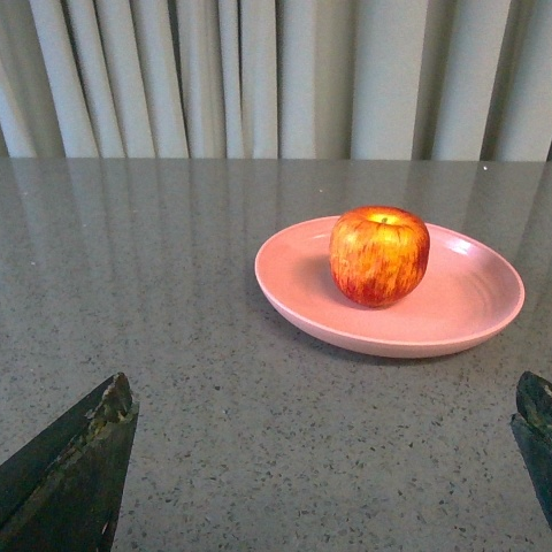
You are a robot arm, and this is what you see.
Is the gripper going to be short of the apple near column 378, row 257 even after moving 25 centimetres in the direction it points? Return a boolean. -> false
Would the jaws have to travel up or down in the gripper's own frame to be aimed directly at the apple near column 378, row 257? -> down
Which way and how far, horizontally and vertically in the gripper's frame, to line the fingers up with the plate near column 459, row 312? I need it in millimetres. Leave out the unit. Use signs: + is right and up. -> [+123, -112]
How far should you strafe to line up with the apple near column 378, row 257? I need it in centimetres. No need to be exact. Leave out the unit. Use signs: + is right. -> +6
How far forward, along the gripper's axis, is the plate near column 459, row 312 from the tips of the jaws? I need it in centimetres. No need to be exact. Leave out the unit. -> 19
